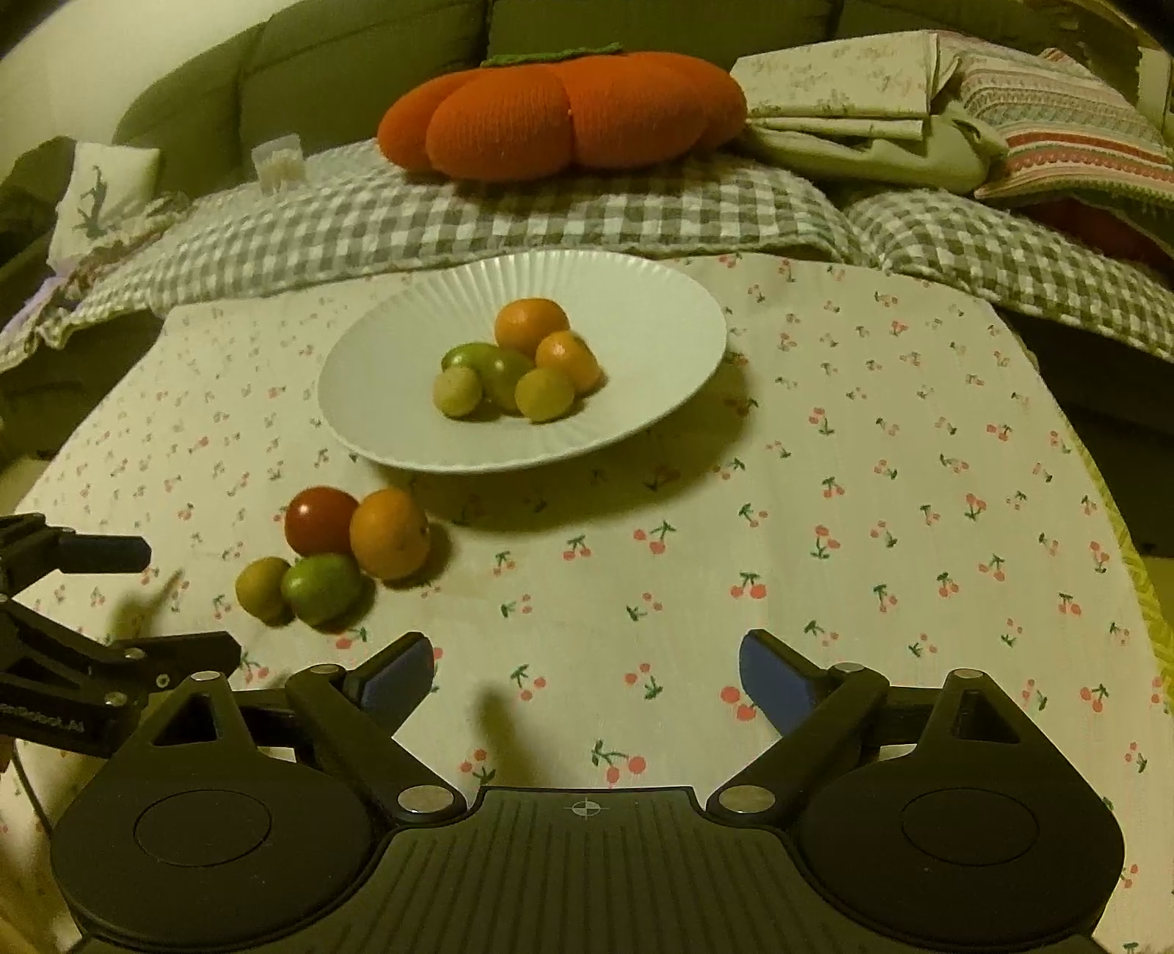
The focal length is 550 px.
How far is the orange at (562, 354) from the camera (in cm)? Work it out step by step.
Real size ≈ 3.5 cm
Edges: (541, 340), (599, 379)
Size in pixels = √((599 − 541)² + (379 − 340)²) = 70 px
Depth = focal length × real size ÷ size in pixels = 550 × 3.5 ÷ 70 = 27.5 cm
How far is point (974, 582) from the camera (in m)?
0.185
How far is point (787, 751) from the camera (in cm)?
6.7
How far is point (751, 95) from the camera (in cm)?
49.0
